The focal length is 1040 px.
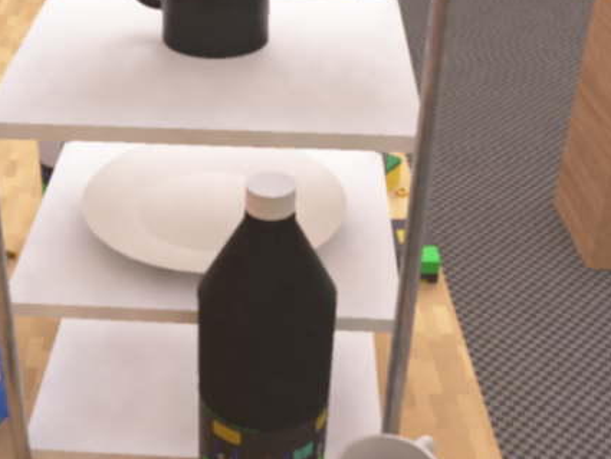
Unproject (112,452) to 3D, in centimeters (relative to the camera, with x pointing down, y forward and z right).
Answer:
(18.0, 82.9, -15.5)

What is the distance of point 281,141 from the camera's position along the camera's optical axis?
2.214 ft

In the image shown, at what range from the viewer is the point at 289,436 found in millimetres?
666

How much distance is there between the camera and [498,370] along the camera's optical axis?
2343mm

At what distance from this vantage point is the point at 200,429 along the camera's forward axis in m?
0.698

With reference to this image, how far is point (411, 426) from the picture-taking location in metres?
0.894

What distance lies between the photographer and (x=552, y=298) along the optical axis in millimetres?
2580

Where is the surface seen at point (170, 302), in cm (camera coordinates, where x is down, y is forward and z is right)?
(5.4, 75.6, -9.9)

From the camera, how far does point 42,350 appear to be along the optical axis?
948 millimetres

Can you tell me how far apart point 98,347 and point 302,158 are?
25.3cm

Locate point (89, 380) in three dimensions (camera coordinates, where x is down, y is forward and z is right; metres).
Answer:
(0.133, 0.899, -0.189)

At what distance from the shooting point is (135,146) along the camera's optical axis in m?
0.953

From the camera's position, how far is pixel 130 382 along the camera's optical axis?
0.900 metres
